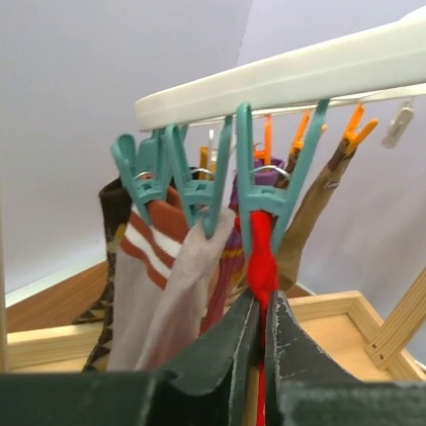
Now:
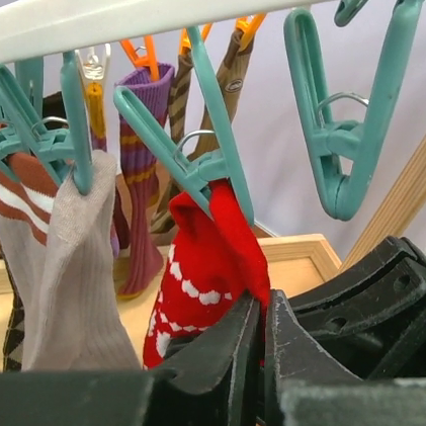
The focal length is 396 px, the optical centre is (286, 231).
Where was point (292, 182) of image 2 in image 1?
[326, 241]
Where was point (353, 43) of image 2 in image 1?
[389, 117]
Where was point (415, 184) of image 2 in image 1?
out of view
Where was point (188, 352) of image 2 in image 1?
on the gripper
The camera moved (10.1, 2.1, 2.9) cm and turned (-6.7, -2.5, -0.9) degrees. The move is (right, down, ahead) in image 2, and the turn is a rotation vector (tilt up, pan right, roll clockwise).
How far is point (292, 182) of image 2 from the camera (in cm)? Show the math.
In image 1: (326, 241)
Lens distortion: small
With the camera's turn undone = (326, 241) rotated by (6.7, 2.5, 0.9) degrees = (344, 195)
Shift in x = 344 - 292 = 52 px
Pixels from centre = 344 - 286 = 58 px
Depth = (focal length * move right - pixels from centre * move ahead) / shift = (396 * 10.1 - 58 * 2.9) / 52 = (3999.6 - 168.2) / 52 = 3831.4 / 52 = 73.7 cm
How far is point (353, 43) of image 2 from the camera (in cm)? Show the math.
In image 1: (389, 117)
Lens distortion: small
With the camera's turn undone = (389, 117) rotated by (6.7, 2.5, 0.9) degrees = (415, 65)
Shift in x = 415 - 353 = 62 px
Pixels from centre = 415 - 286 = 129 px
Depth = (focal length * move right - pixels from centre * move ahead) / shift = (396 * 10.1 - 129 * 2.9) / 62 = (3999.6 - 374.1) / 62 = 3625.5 / 62 = 58.5 cm
